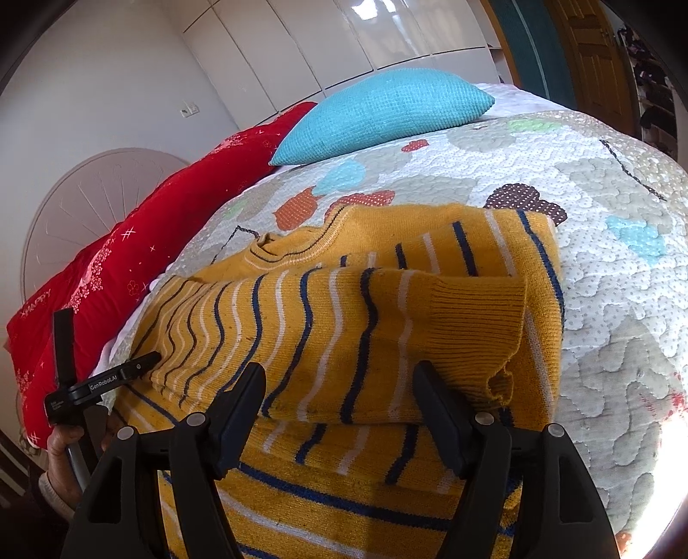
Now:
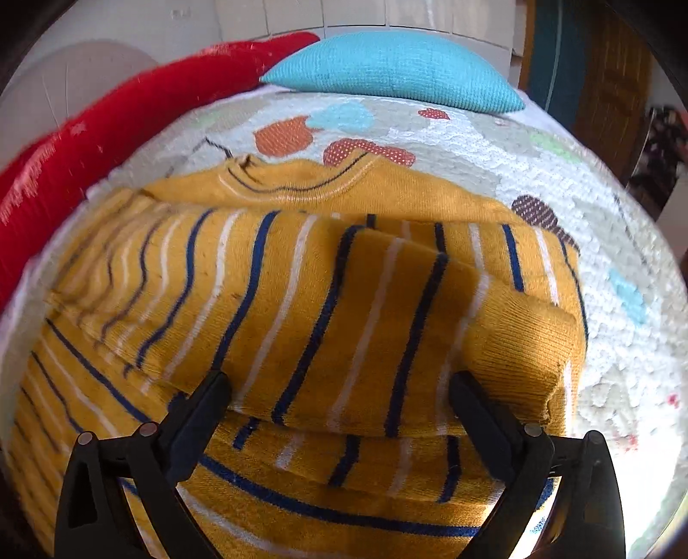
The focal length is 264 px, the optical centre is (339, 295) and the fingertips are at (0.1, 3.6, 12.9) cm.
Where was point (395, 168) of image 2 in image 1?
[365, 211]
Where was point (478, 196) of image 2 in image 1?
[437, 207]
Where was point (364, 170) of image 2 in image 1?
[341, 222]
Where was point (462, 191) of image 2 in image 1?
[423, 209]
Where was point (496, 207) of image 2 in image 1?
[453, 210]
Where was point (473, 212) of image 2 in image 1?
[430, 223]
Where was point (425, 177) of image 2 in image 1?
[389, 209]
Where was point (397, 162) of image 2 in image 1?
[378, 204]
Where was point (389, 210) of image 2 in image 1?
[364, 247]
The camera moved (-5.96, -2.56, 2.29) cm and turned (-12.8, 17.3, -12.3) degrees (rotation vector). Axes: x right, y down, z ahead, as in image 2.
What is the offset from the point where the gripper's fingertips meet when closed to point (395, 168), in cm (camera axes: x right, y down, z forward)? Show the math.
Same point in image 1: (365, 211)
Lens distortion: noticeable, but triangulation still works here
With the camera's turn undone = (365, 211) rotated by (12.8, -17.3, 12.3) degrees = (310, 139)
Shift in x = 310 - 395 = -85 px
Pixels from centre = 310 - 339 = -29 px
Depth = (focal length * move right - pixels from centre * move ahead) / shift = (264 * (-5.96) - (-29) * 2.29) / (-85) = (-1573.44 - (-66.41)) / (-85) = -1507.03 / (-85) = 17.7 cm
Right of the camera ~ 4.2 cm
Down from the camera ~ -9.5 cm
From the fingertips = (right, down, depth) - fingertips = (4.2, -9.5, 17.7) - (0.1, 3.6, 12.9) = (4.1, -13.1, 4.8) cm
Between the fingers? no
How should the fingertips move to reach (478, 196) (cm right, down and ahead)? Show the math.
Same point in image 1: (437, 207)
Lens distortion: too large to triangulate
Depth ~ 15.0 cm
Right of the camera ~ 9.3 cm
Down from the camera ~ -6.6 cm
From the fingertips = (right, down, depth) - fingertips = (9.3, -6.6, 15.0) - (0.1, 3.6, 12.9) = (9.2, -10.2, 2.1) cm
Between the fingers? no
